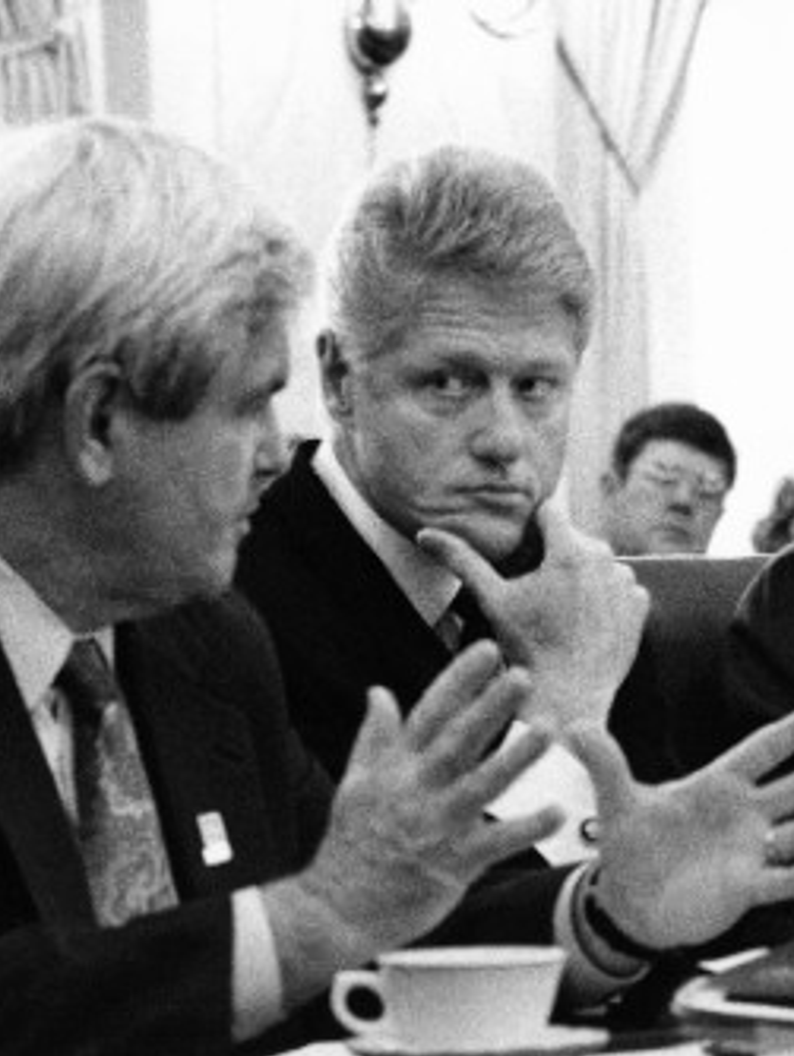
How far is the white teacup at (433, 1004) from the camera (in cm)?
180.2
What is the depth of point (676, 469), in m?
6.801
